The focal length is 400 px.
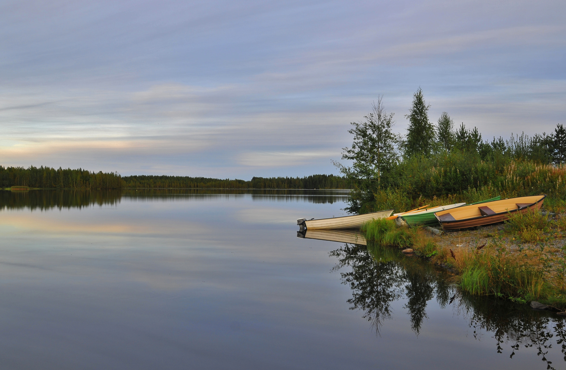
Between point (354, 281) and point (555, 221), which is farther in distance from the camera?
point (555, 221)

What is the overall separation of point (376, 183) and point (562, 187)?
41.9 feet

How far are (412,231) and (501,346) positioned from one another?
1105 cm

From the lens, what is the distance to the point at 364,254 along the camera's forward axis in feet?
54.0

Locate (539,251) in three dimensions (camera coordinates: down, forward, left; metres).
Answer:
(1.82, 10.88, -7.05)

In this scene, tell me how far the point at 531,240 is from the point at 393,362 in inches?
344

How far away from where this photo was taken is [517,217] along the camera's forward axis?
14.4 metres

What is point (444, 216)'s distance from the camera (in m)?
17.2

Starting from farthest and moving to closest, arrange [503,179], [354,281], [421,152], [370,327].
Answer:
[421,152], [503,179], [354,281], [370,327]

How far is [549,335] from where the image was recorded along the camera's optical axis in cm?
715

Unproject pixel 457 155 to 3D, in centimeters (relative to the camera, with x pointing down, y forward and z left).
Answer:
(-200, 2644, -1169)

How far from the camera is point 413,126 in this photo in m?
47.8

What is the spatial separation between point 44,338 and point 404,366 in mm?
6424

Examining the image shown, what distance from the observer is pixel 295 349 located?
6914 millimetres

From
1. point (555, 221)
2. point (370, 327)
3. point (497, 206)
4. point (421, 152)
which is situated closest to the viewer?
point (370, 327)

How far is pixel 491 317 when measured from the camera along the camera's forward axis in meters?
8.21

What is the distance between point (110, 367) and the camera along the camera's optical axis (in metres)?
6.25

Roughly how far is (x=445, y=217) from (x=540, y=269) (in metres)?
7.93

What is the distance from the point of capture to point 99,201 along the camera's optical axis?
58.9 metres

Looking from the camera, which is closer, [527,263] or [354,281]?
[527,263]

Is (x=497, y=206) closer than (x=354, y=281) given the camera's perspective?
No

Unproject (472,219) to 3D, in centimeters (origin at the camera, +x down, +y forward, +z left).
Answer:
(139, 1612, -773)

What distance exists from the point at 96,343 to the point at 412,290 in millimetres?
7629
